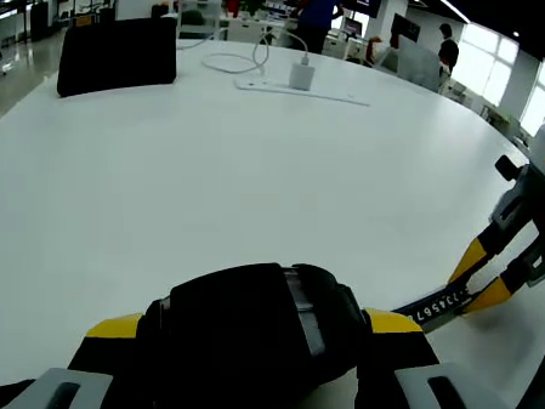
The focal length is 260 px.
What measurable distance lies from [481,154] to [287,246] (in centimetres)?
67.8

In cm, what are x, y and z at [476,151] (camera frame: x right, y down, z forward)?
(56.6, -13.6, 53.8)

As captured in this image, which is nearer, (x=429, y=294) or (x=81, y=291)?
(x=81, y=291)

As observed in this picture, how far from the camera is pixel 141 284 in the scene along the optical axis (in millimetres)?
144

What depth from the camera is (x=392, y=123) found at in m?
0.475

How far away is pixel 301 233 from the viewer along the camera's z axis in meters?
0.206

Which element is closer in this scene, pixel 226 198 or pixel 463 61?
pixel 226 198

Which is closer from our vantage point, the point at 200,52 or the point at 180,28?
the point at 200,52

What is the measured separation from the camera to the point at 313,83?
0.558 m

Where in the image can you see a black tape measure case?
(244,348)

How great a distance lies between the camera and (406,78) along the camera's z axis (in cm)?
130.5

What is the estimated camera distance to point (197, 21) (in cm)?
241.3

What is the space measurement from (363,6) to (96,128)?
4439 mm

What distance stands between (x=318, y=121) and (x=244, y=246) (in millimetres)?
268

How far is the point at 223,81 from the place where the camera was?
44.6 centimetres

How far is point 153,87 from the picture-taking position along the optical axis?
373 millimetres

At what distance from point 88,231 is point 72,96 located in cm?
32.4

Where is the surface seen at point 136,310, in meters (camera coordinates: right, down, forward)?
(-0.081, 0.065, 0.131)
